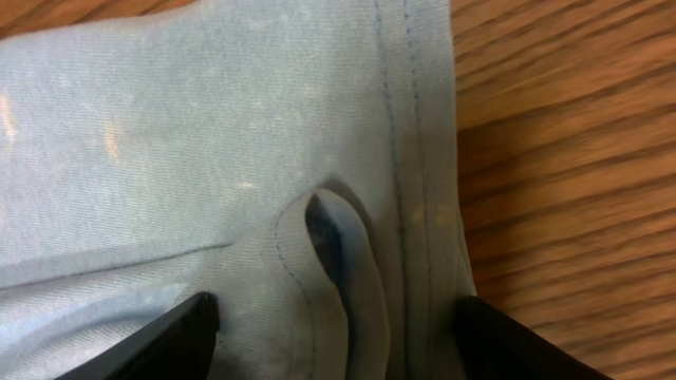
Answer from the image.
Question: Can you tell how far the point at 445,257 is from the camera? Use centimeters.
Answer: 9 cm

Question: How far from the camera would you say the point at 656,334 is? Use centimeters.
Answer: 9 cm

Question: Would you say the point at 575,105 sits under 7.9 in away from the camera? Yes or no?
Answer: Yes

